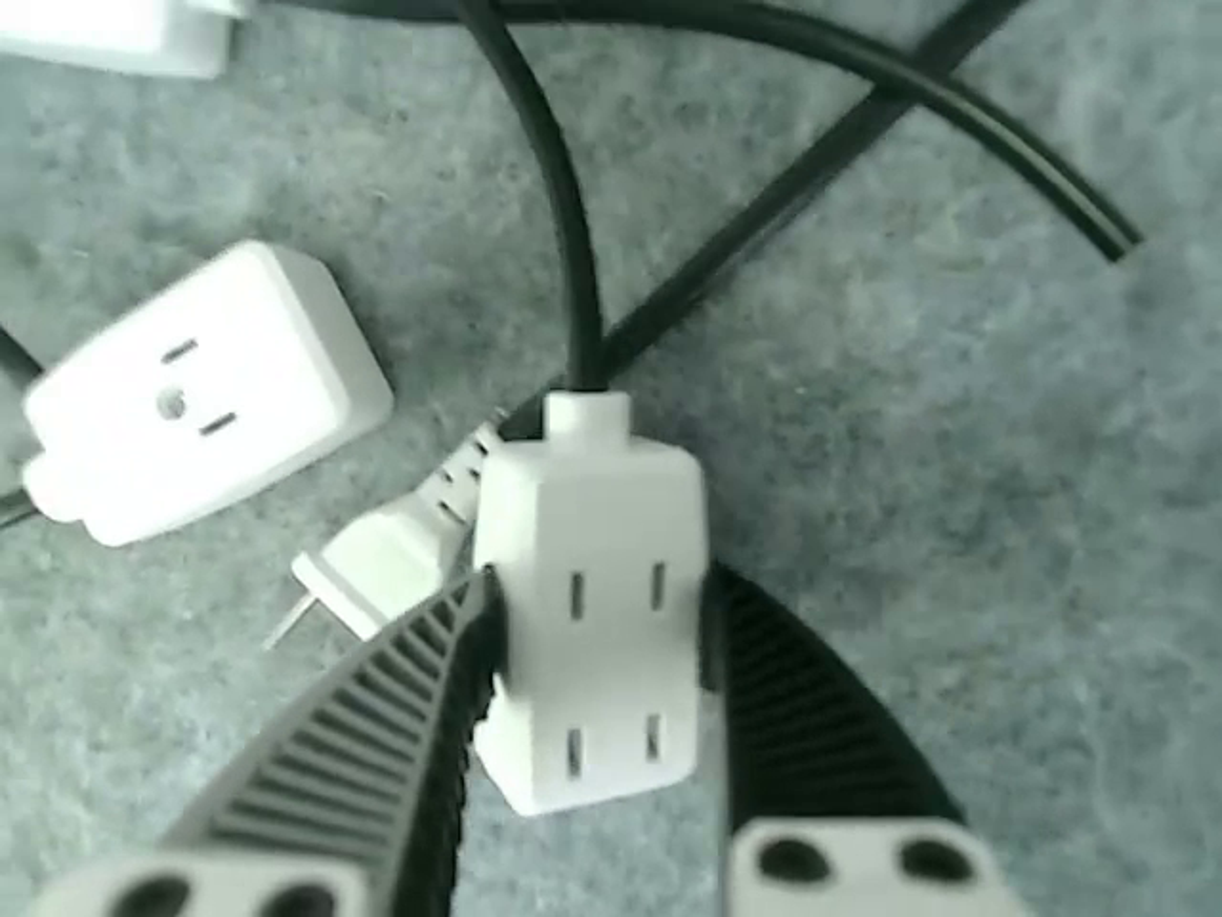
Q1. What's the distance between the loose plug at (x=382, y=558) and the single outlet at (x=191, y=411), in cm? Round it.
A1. 3 cm

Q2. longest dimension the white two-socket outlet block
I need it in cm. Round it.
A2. 5 cm

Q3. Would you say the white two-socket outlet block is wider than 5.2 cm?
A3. No

